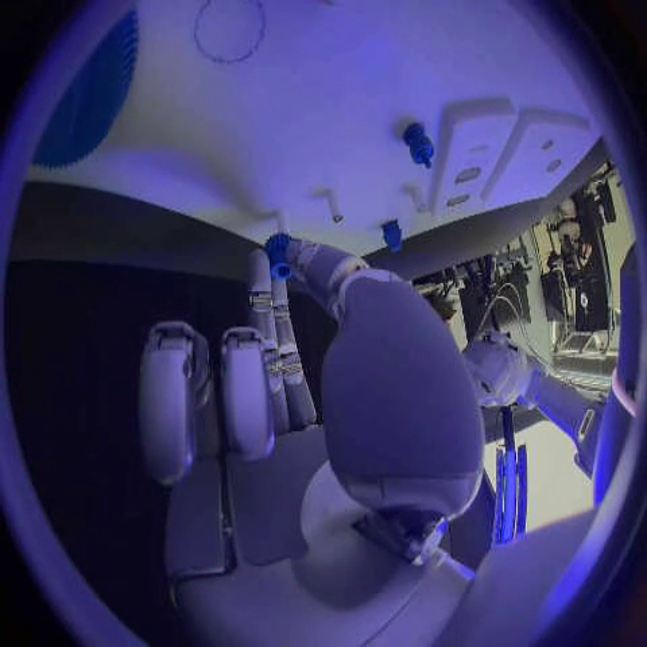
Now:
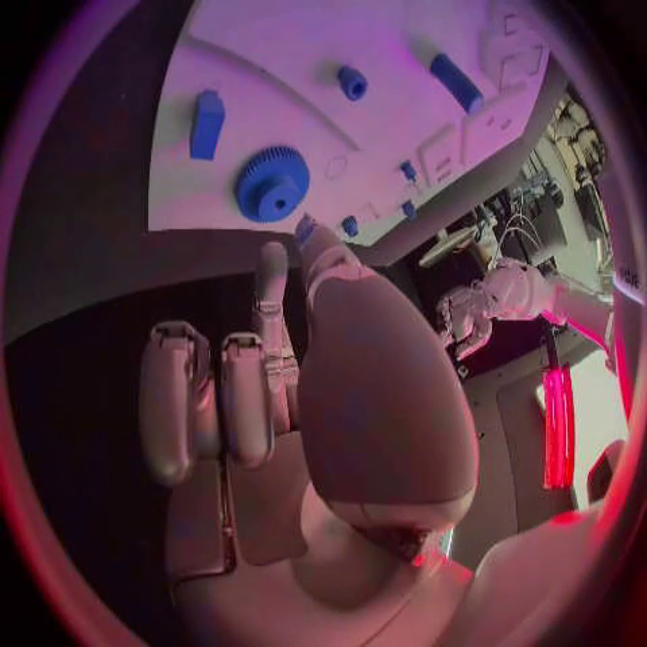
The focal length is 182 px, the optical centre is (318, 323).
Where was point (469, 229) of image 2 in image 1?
[435, 286]
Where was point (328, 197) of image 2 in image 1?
[225, 132]
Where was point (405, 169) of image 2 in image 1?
[412, 138]
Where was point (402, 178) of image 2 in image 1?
[399, 166]
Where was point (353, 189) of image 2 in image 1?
[293, 134]
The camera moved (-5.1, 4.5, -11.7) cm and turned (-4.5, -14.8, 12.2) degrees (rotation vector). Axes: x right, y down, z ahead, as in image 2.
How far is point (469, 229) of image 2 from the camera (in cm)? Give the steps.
In image 1: (435, 286)
Lens distortion: too large to triangulate
Estimated depth ≈ 109.8 cm
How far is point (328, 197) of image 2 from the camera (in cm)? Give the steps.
In image 1: (225, 132)
Lens distortion: too large to triangulate
Estimated depth ≈ 18.2 cm
